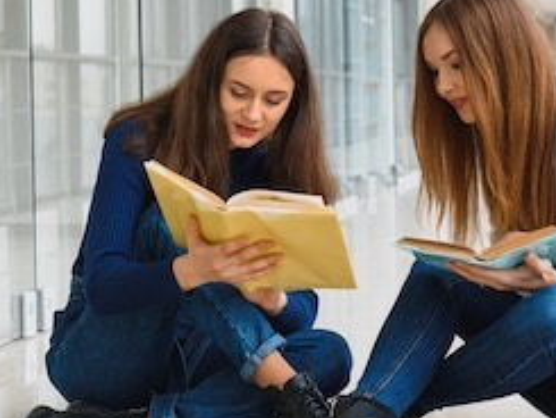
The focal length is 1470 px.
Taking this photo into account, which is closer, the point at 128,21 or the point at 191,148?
the point at 191,148

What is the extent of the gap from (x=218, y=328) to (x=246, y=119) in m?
0.37

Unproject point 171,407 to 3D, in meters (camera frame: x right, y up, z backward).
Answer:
(-0.19, -0.36, -2.69)

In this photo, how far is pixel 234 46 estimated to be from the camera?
2575 mm

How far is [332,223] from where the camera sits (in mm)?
2202

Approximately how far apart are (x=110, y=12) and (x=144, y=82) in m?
0.43

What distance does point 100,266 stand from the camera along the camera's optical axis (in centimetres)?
255

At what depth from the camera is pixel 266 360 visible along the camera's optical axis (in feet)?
8.35

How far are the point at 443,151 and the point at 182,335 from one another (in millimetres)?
584

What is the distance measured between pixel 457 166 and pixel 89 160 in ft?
7.47

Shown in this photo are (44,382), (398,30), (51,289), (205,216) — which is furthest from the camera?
(398,30)

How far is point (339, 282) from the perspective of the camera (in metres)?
2.33

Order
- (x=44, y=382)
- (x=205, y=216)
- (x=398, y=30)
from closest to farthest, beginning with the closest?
(x=205, y=216)
(x=44, y=382)
(x=398, y=30)

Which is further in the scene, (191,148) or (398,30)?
(398,30)

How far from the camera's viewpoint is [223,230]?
231 centimetres

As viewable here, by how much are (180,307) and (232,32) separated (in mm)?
501

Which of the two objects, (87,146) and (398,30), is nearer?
(87,146)

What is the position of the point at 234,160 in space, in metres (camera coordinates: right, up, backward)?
(-0.08, 0.09, -2.74)

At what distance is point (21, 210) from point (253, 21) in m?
1.89

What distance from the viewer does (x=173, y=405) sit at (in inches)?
106

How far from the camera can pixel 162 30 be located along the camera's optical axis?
5522 mm

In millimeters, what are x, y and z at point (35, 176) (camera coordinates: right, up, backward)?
(-725, 98, -4375)

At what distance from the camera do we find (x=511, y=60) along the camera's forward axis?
8.05 feet
